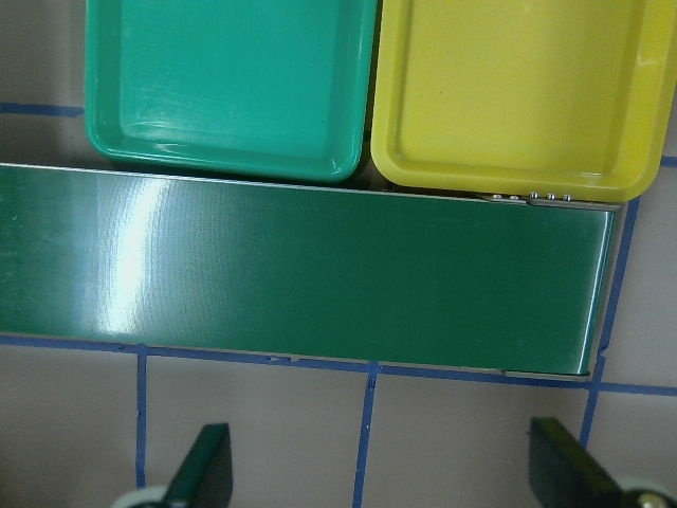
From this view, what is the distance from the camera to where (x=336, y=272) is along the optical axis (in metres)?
0.429

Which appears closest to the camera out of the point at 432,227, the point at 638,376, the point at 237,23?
the point at 432,227

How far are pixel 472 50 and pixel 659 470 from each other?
1.631ft

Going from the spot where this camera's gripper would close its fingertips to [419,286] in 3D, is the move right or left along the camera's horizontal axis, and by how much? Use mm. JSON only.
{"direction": "right", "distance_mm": 57}

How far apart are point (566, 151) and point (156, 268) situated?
1.300 ft

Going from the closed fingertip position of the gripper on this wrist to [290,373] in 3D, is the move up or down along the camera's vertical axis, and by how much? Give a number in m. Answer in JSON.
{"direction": "down", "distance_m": 0.069}

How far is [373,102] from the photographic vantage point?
1.496ft

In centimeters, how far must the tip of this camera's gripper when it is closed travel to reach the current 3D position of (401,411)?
39.0

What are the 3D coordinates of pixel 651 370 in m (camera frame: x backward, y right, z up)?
(-0.519, 0.329, -0.124)

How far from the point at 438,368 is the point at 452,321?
10.3 cm

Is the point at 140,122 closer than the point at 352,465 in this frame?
Yes

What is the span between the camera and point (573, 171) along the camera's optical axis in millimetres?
475

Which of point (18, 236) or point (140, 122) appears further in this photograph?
point (140, 122)

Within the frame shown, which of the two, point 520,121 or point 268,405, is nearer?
point 520,121

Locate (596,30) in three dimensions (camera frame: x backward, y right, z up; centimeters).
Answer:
(-44.9, 23.4, 20.5)

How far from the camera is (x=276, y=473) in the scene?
21.58 inches

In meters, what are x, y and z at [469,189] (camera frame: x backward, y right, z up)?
(-0.454, 0.118, 0.059)

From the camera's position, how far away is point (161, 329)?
443 mm

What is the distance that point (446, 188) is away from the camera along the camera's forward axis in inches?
17.87

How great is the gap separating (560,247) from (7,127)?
0.527 metres

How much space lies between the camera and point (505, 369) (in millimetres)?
448

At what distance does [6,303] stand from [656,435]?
0.670m

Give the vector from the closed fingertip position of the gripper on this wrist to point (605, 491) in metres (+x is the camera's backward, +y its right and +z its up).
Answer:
(0.051, 0.047, 0.005)

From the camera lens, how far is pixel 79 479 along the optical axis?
55.4cm

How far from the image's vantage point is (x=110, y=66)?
17.75 inches

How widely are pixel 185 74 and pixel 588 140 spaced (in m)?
0.386

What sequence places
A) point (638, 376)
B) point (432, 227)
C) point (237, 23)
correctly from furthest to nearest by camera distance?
point (638, 376) > point (237, 23) > point (432, 227)
